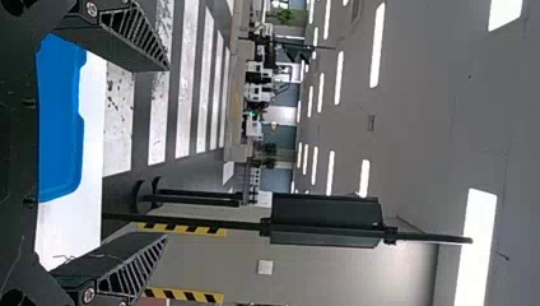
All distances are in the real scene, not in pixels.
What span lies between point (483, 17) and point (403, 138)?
1461 millimetres

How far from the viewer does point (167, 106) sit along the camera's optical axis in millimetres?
2917

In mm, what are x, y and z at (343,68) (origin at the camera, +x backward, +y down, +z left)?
(-6408, -1952, -1698)

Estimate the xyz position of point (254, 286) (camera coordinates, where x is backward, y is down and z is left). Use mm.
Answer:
(-2470, 1209, 146)

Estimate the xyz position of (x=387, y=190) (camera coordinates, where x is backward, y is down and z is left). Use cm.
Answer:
(-358.7, 50.5, -153.3)

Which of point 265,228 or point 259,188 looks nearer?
point 265,228

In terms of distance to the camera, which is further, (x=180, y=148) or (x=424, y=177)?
(x=180, y=148)

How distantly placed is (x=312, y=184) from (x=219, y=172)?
338.6cm

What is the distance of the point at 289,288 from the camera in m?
2.47

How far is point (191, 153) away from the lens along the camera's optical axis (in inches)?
157.77

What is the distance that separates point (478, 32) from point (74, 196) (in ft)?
9.21

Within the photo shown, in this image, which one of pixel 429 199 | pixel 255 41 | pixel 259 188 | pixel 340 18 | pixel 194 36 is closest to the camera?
pixel 429 199

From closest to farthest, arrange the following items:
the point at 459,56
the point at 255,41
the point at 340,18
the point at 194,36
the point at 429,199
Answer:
1. the point at 459,56
2. the point at 429,199
3. the point at 194,36
4. the point at 340,18
5. the point at 255,41

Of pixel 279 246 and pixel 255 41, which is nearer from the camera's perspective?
pixel 279 246

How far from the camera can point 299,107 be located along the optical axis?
1189.6cm

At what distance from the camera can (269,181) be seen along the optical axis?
12924 millimetres

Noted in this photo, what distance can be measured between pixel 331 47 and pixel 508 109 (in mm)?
5829

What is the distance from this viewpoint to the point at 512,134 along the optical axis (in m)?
1.77

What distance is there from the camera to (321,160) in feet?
25.27

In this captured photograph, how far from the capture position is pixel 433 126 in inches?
105.23

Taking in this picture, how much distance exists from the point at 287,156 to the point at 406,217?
378.52 inches

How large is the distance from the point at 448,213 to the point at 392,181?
1.14m

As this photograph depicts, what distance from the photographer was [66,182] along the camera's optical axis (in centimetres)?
42.3
